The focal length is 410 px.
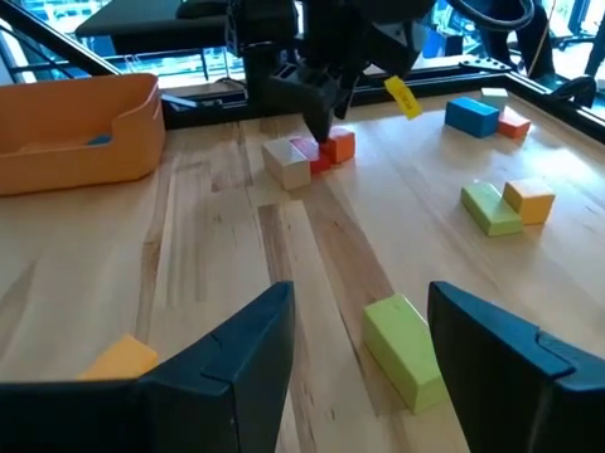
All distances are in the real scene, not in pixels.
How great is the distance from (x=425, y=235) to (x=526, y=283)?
3.44 inches

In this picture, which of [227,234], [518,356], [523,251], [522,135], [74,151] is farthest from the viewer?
[522,135]

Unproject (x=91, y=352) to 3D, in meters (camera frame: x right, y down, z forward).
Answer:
(-0.138, 0.083, 0.275)

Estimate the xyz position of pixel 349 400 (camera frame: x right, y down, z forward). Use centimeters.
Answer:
(2.7, 10.0, 23.3)

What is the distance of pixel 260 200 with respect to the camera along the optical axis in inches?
16.03

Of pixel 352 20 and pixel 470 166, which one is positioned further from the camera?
pixel 470 166

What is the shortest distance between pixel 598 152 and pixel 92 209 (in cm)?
54.3

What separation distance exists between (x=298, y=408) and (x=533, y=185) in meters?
0.268

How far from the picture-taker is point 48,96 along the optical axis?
1.605ft

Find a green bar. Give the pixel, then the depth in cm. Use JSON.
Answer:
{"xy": [402, 350], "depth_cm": 22.2}

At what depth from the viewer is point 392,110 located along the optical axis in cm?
56.7

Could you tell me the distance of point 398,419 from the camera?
22.1cm

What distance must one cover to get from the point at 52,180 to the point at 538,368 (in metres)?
0.479

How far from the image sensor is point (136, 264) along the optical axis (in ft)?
1.126

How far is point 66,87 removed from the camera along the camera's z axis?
48.7 centimetres

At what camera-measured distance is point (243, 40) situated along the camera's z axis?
0.507 metres

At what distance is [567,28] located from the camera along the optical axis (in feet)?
10.744

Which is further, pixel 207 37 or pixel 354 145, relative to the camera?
pixel 207 37
